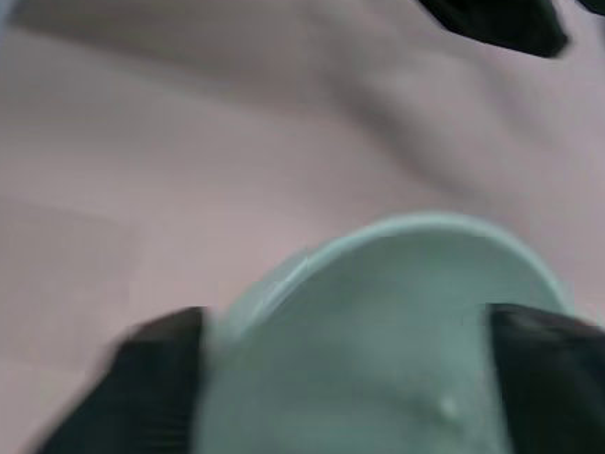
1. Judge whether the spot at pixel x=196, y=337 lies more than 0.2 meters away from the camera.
nope
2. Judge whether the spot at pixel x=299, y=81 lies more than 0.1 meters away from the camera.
yep
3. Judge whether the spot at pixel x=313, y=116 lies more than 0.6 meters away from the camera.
nope
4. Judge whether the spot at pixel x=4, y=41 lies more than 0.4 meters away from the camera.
nope
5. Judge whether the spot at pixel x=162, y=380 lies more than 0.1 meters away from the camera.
nope
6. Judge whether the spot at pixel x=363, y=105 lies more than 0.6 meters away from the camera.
nope
